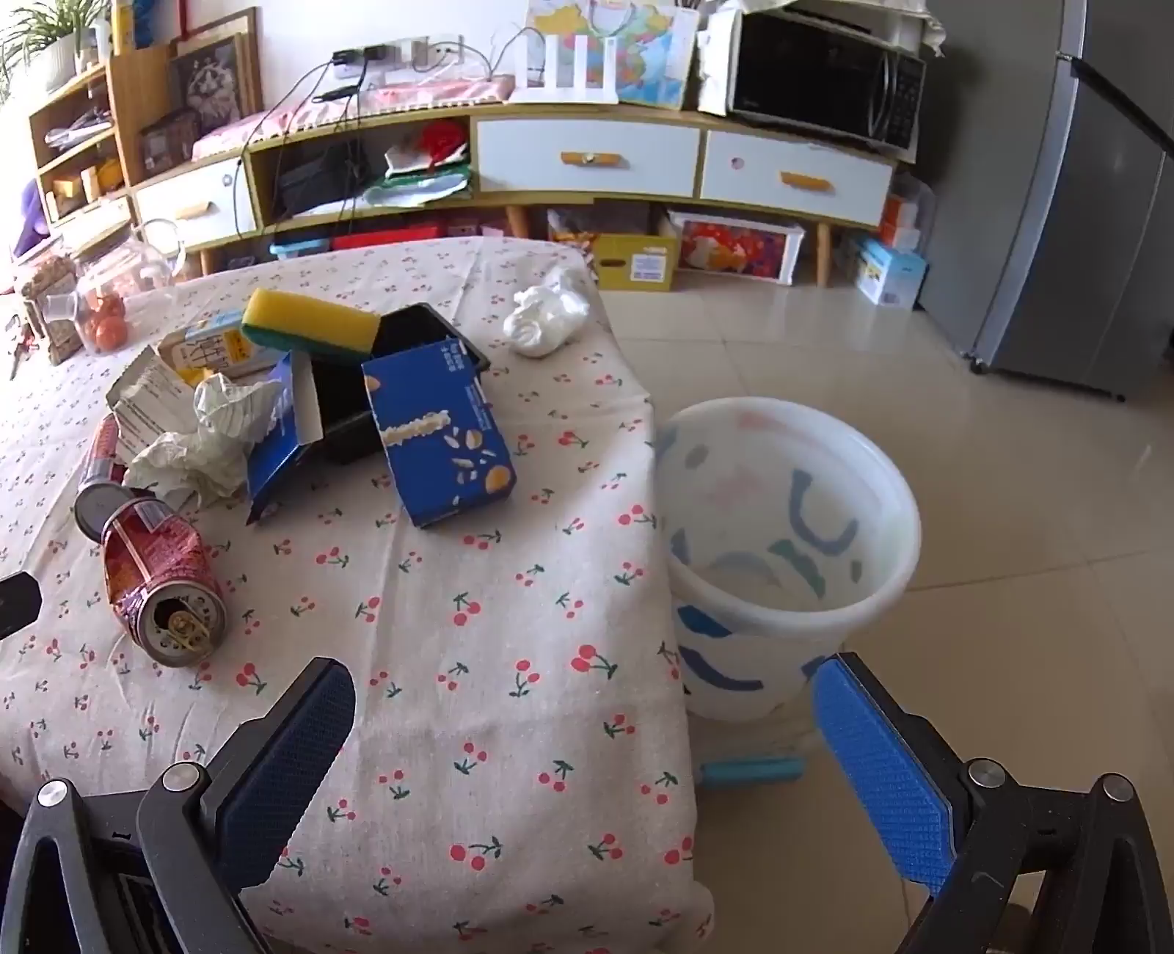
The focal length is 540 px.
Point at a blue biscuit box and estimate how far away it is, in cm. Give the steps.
Location: (442, 439)
Opposite edges: (385, 447), (490, 413)
Size in the image = √((490 - 385)² + (447 - 413)²) = 110 px
Real size ≈ 5.7 cm
Depth = focal length × real size / size in the image = 540 × 5.7 / 110 = 28.0 cm
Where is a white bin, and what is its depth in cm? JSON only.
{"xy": [792, 528], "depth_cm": 42.9}
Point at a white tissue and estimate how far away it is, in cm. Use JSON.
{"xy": [552, 310], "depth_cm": 40.2}
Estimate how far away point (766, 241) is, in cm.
119.4
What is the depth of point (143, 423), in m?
0.24
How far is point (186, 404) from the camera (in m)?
0.26
